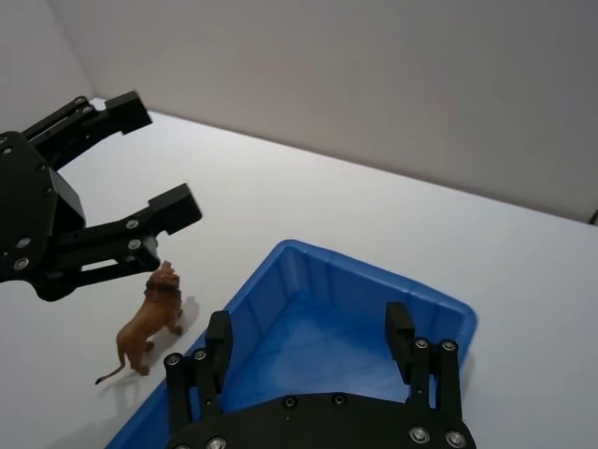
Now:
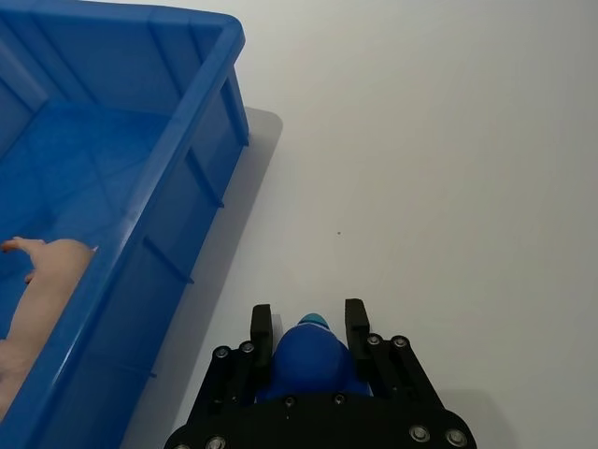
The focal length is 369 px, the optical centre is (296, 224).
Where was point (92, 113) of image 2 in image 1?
[328, 311]
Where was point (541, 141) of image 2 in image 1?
out of view
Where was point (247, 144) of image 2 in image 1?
hidden
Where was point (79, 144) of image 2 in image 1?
[319, 335]
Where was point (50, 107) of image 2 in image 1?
[300, 297]
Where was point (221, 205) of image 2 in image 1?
hidden
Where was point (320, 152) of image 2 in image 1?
[505, 397]
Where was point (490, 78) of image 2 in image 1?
out of view
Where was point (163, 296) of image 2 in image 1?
out of view
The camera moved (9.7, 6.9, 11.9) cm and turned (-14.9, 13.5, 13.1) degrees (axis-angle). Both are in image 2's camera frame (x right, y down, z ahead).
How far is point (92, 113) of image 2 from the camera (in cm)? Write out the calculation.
Match in image 1: (328, 311)
Lens distortion: small
Corrected for the turn = (328, 311) rotated by (14.9, -13.5, -13.1) degrees = (249, 215)
Shift in x = 249 - 92 = 157 px
Pixels from centre = 249 - 296 = -47 px
Depth = (focal length * move right - pixels from centre * move ahead) / shift = (369 * 9.7 - (-47) * 11.9) / 157 = (3579.3 - (-559.3)) / 157 = 4138.6 / 157 = 26.4 cm
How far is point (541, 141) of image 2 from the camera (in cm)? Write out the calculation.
Match in image 1: out of view, so can't triangulate
Depth ~ 22.5 cm
